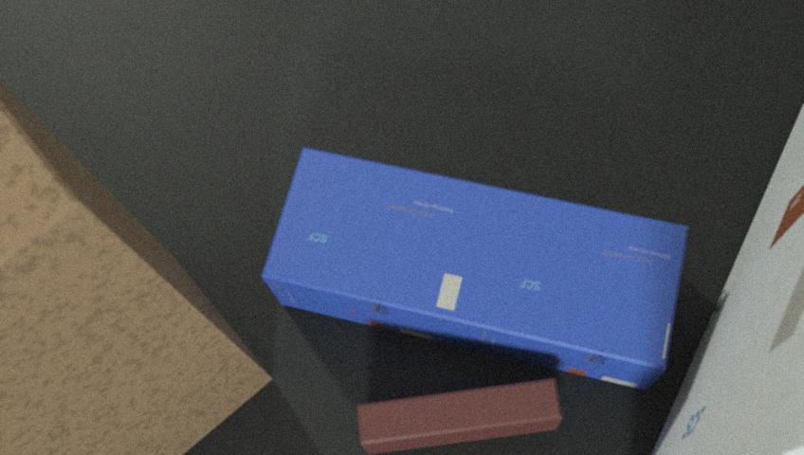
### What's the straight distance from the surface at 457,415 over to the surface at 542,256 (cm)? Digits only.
4.8

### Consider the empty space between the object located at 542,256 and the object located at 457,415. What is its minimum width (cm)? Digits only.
0.7

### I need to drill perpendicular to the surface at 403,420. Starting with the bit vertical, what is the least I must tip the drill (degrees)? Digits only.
0

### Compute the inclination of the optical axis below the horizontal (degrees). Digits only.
69

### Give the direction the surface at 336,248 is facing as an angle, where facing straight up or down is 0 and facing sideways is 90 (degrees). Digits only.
0

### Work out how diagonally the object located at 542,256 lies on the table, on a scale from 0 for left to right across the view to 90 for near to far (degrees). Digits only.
15

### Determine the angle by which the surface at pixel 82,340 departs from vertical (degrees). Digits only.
0

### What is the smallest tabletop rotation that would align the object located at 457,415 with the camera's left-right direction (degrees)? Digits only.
7

